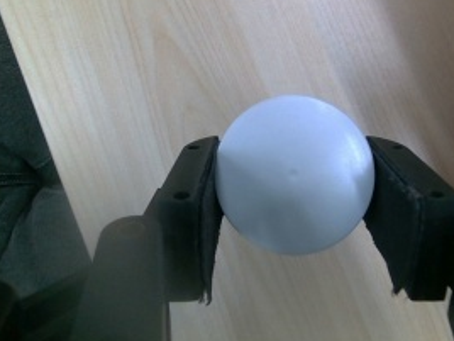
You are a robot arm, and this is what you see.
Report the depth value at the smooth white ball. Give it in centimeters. about 9.1 centimetres
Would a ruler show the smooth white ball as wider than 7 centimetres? no
